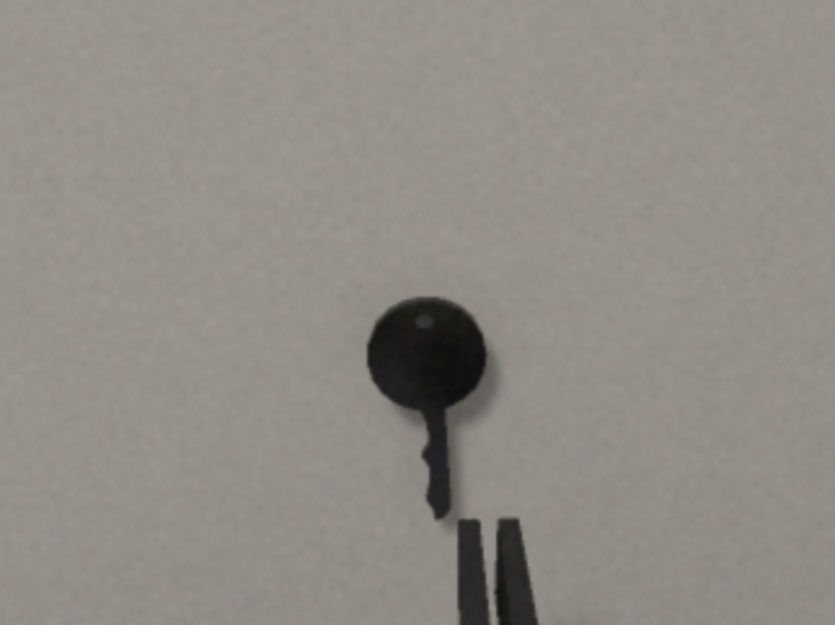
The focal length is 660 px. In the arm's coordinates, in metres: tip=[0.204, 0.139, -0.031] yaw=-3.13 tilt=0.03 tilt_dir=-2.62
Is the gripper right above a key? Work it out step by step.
Key: at (427, 373)
Spot straight below the gripper: (475, 474)
Gap right in the image ≈ -0.011 m
Gap up in the image ≈ 0.028 m
Image right, in the arm's axes = (cos(yaw), sin(yaw)) = (cos(-3.13), sin(-3.13)) = (-1.000, -0.012)
Image up, in the arm's axes = (-sin(yaw), cos(yaw)) = (0.012, -1.000)
Move = gap right * image right + gap up * image up = -0.011 * (-1.000, -0.012) + 0.028 * (0.012, -1.000) = (0.011, -0.028) m
Goal = tip + move = (0.204, 0.139) + (0.011, -0.028) = (0.215, 0.111) m
Length of the move = sqrt(0.011^2 + (-0.028)^2) = 0.030 m
Lined up (within 0.02 m)? 0.030 >= 0.02, so no
